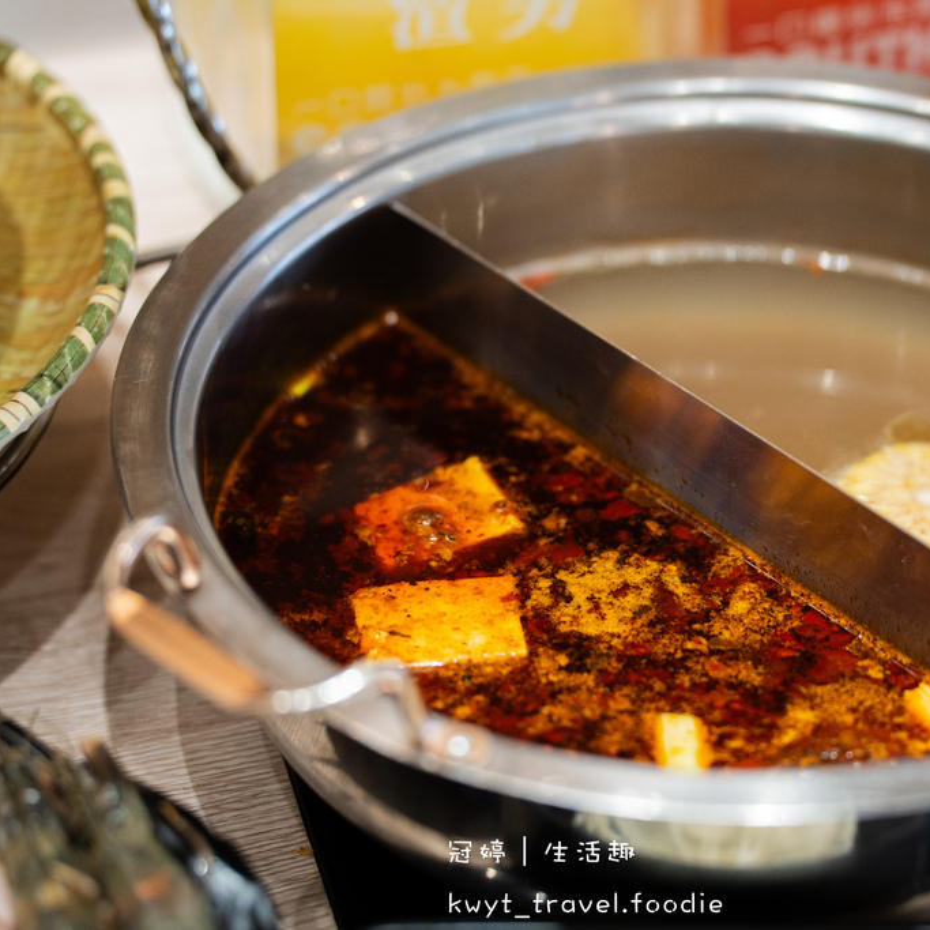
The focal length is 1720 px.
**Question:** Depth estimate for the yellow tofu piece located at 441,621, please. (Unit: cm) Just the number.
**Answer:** 48.7

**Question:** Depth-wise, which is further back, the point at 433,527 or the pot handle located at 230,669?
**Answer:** point at 433,527

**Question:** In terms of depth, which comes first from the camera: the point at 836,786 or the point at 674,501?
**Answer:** point at 836,786

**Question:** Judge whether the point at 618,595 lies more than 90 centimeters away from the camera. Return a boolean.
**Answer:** false

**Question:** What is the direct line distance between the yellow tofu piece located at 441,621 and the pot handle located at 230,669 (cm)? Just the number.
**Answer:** 12.2

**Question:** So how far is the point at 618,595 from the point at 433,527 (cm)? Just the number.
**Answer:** 6.2

